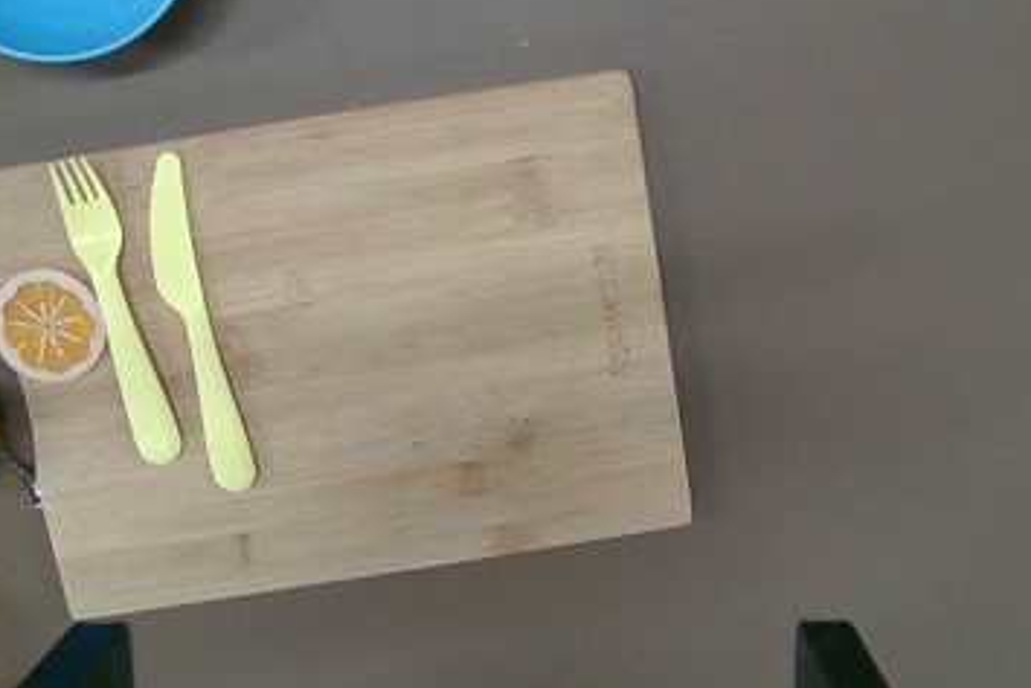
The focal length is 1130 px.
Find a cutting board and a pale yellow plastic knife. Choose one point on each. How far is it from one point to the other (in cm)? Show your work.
Cutting board: at (434, 294), depth ≈ 56.0 cm
Pale yellow plastic knife: at (169, 224), depth ≈ 54.8 cm
Gap in the image plane ≈ 13.2 cm
Depth gap = 56.0 - 54.8 = 1.2 cm
Distance = sqrt(gap in the image plane^2 + depth gap^2) = sqrt(13.2^2 + 1.2^2) = 13.3 cm
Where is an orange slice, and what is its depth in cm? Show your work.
Location: (42, 312)
Edges: (20, 273), (73, 379)
Size in pixels = sqrt((73 - 20)^2 + (379 - 273)^2) = 119 px
Physical size ≈ 5.9 cm
Distance from the camera = focal length * physical size / size in pixels = 1130 * 5.9 / 119 = 56.0 cm
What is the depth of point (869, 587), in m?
0.61
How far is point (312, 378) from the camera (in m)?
0.56
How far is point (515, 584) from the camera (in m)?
0.60
